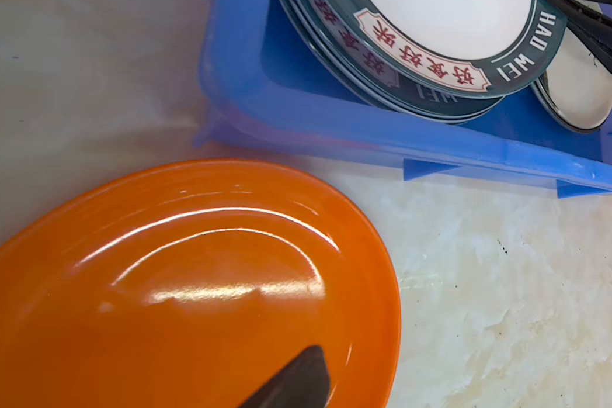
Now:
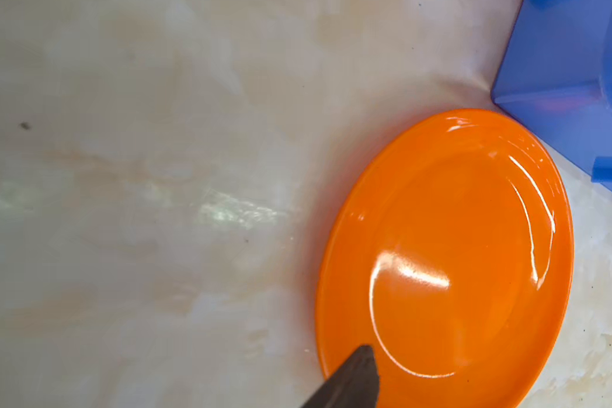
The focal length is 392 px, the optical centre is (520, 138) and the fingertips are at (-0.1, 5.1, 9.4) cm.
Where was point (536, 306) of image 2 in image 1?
[360, 370]
